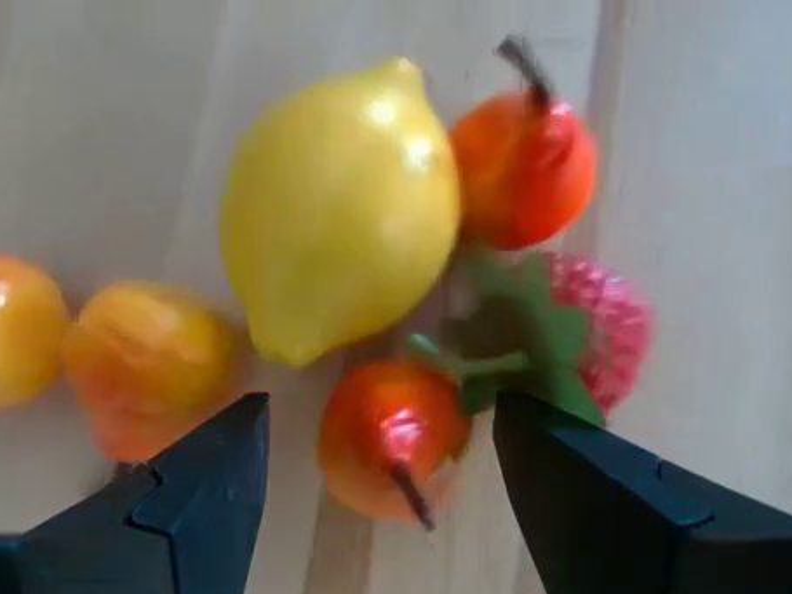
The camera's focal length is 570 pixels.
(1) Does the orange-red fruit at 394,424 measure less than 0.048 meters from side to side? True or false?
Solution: True.
